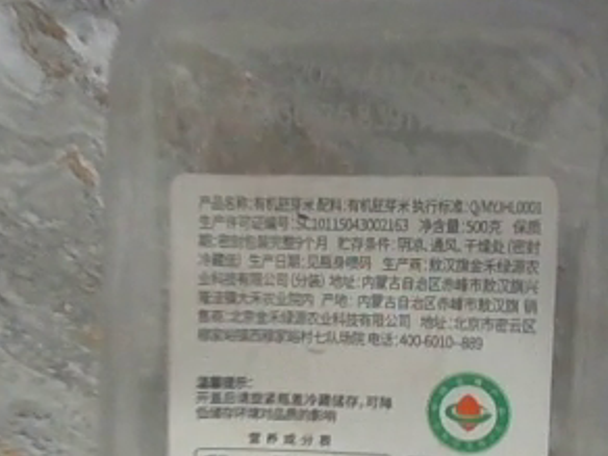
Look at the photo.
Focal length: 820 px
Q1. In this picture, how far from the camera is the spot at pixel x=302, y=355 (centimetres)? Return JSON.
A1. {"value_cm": 13}

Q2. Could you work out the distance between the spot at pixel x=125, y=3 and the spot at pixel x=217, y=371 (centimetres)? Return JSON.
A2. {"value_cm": 10}

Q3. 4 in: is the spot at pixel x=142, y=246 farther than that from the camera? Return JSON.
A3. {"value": true}

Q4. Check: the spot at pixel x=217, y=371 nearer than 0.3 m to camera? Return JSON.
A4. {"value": true}

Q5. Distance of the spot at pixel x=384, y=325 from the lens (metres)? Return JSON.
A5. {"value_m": 0.13}

